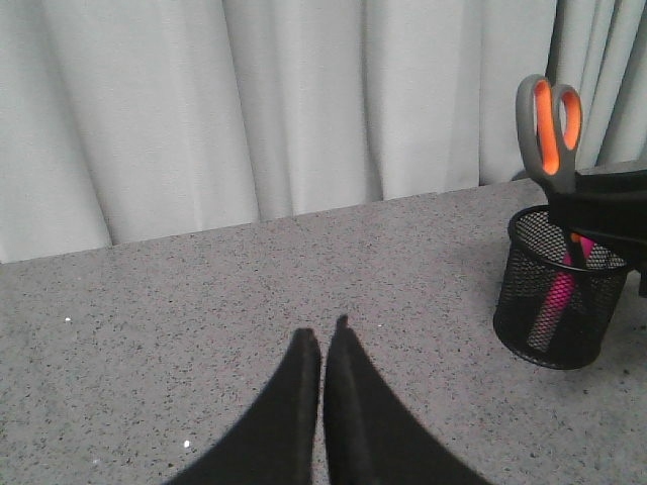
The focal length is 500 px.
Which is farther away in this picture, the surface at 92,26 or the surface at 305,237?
The surface at 305,237
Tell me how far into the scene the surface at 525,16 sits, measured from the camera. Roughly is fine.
56 cm
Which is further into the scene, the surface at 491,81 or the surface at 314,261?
The surface at 491,81
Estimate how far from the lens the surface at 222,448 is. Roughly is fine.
7 cm
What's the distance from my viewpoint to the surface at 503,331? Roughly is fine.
41 cm
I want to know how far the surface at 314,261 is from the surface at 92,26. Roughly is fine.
30 cm
